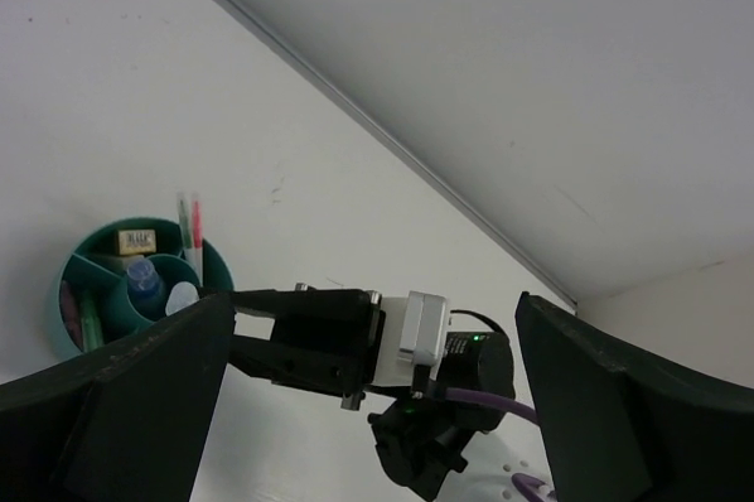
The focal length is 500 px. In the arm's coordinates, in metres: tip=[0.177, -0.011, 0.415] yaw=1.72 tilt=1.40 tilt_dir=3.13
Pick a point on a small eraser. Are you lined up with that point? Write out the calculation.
Small eraser: at (131, 241)
Spot straight below the gripper: (61, 428)
Offset right in the picture ≈ 0.002 m
Offset up in the picture ≈ 0.155 m
Picture right, in the arm's axes = (cos(yaw), sin(yaw)) = (cos(1.72), sin(1.72)) = (-0.149, 0.989)
Picture up, in the arm's axes = (-sin(yaw), cos(yaw)) = (-0.989, -0.149)
Move = offset right · picture right + offset up · picture up = 0.002 · (-0.149, 0.989) + 0.155 · (-0.989, -0.149) = (-0.154, -0.021) m
Target = tip + move = (0.177, -0.011) + (-0.154, -0.021) = (0.023, -0.032) m
Distance to move = √((-0.154)² + (-0.021)²) = 0.155 m
Lined up (within 0.02 m)? 0.155 ≥ 0.02, so no
